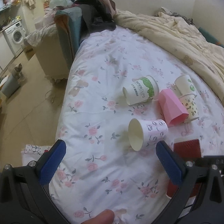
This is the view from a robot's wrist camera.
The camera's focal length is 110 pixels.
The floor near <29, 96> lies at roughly 878 mm from the camera.
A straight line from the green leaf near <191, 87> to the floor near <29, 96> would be 1309 mm long.
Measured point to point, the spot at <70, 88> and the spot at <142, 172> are 298 mm apart.
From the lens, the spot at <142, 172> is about 201 mm away.
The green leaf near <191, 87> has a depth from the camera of 277 mm.
